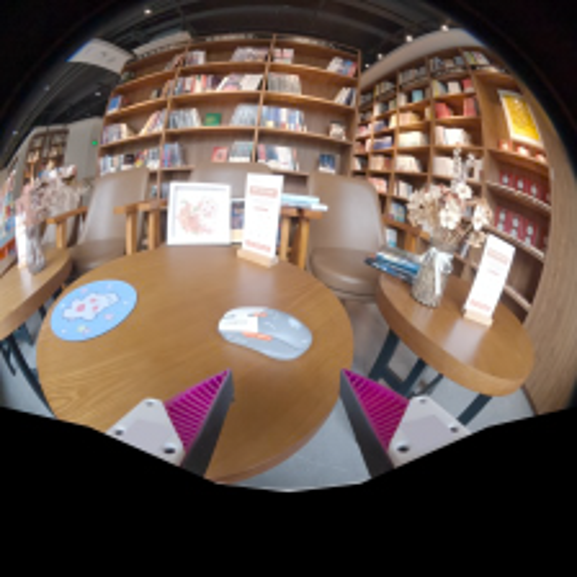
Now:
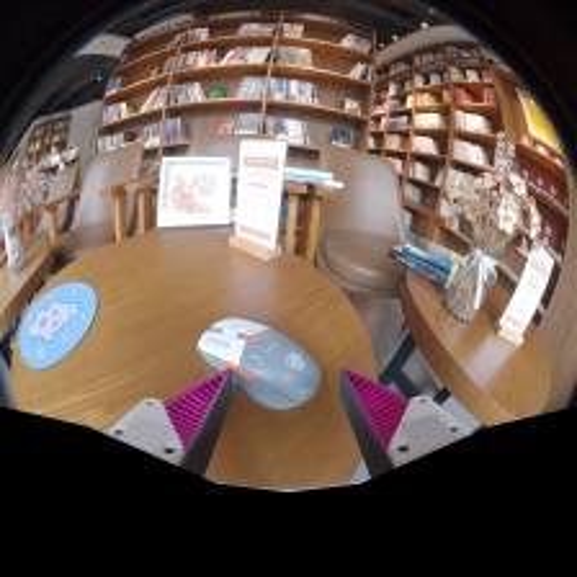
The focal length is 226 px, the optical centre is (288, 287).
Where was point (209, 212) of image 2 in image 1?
[212, 232]
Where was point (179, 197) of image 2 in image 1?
[185, 218]
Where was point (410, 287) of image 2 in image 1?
[382, 285]
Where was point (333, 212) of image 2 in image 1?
[320, 232]
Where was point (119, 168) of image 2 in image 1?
[127, 189]
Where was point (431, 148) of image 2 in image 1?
[413, 166]
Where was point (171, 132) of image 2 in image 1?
[169, 156]
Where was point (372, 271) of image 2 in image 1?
[353, 279]
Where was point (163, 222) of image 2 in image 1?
[172, 240]
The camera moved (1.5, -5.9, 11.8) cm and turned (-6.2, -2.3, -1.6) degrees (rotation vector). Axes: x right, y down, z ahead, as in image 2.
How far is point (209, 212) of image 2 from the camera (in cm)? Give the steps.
Match in image 1: (212, 232)
Lens distortion: too large to triangulate
Depth ≈ 79.7 cm
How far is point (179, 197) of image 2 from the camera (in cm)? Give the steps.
Match in image 1: (185, 218)
Lens distortion: too large to triangulate
Depth ≈ 73.9 cm
